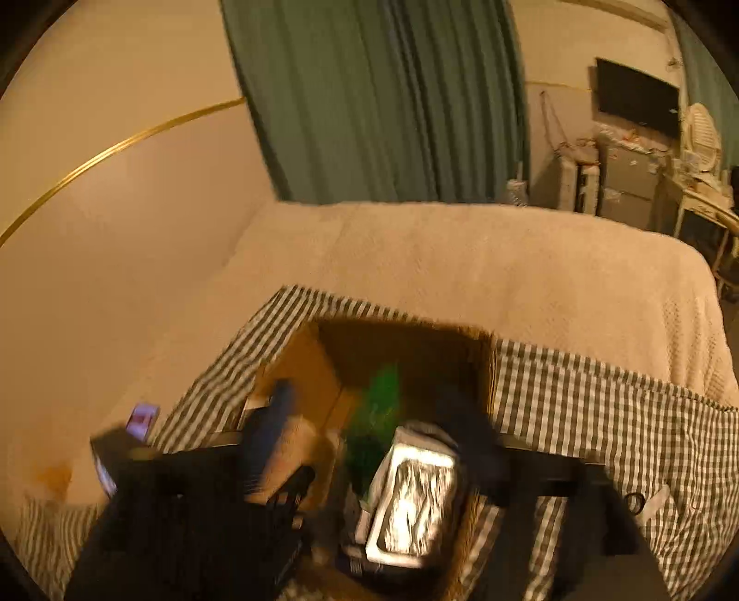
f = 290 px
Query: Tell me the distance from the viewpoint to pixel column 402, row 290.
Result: Pixel column 402, row 290 appears at a camera distance of 48.9 centimetres.
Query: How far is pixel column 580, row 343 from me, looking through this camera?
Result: The camera sees pixel column 580, row 343 at a depth of 32.5 centimetres.
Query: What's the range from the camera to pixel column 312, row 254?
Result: Pixel column 312, row 254 appears at a camera distance of 63.3 centimetres.
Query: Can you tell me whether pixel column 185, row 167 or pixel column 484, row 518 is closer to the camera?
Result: Between pixel column 185, row 167 and pixel column 484, row 518, the one closer to the camera is pixel column 484, row 518.
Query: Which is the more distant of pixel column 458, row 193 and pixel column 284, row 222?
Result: Ranking pixel column 458, row 193 and pixel column 284, row 222 by depth, the farther comes out as pixel column 458, row 193.
